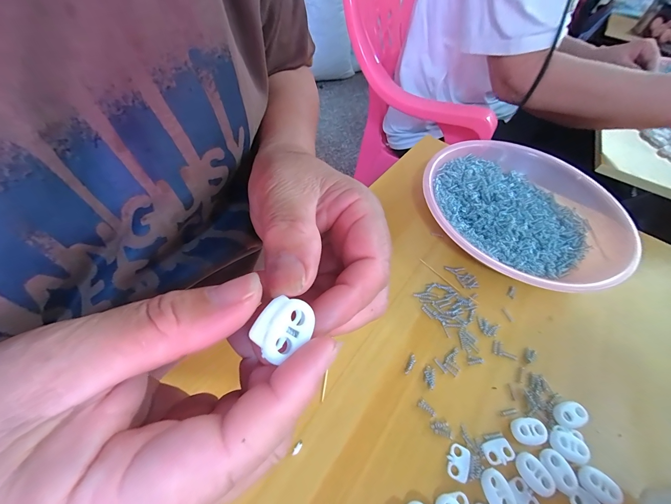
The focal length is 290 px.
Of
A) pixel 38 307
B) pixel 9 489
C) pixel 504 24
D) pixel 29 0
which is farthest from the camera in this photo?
pixel 504 24

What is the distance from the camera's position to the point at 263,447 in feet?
0.24

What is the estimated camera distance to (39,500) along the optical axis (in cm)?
6.3

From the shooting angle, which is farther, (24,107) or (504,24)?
(504,24)

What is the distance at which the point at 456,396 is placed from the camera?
0.20m

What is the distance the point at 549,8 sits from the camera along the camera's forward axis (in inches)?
15.11

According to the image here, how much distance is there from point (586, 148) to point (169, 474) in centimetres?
59.2

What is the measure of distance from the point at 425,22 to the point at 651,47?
411mm

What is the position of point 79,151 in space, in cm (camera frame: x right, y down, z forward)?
(-11.7, -4.6, 13.1)

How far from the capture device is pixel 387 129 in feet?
2.37

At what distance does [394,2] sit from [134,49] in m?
0.87

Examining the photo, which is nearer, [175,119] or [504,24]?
[175,119]

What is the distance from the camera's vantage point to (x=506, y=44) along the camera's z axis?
423mm

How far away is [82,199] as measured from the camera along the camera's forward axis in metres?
0.13

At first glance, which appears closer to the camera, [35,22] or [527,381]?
[35,22]

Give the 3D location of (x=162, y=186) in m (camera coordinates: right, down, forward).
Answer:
(-0.087, -0.033, 0.144)

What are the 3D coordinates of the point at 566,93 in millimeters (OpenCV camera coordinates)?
(320, -219, 397)

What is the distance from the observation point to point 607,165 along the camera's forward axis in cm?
38.7

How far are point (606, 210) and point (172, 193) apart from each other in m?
0.39

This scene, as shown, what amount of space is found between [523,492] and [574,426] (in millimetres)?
58

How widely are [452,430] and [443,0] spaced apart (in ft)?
2.24

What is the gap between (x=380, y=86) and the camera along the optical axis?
594 millimetres

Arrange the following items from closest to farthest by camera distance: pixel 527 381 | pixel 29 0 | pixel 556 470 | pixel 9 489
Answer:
pixel 9 489
pixel 29 0
pixel 556 470
pixel 527 381
